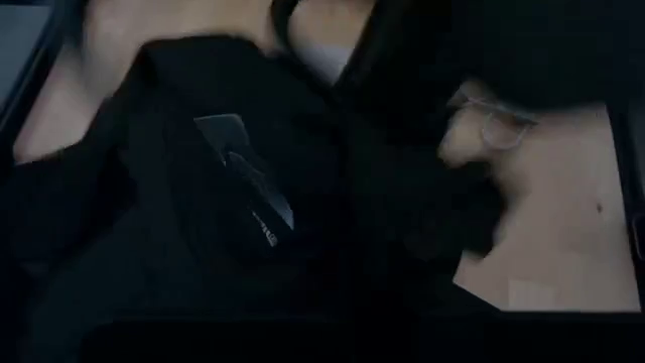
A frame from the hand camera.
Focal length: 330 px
pixel 124,38 z distance from camera - 46.3 cm.
depth of pixel 495,304 - 31.6 cm.
pixel 57,33 range from camera - 46.9 cm.
measured distance pixel 478,111 to pixel 57,33 - 59.1 cm.
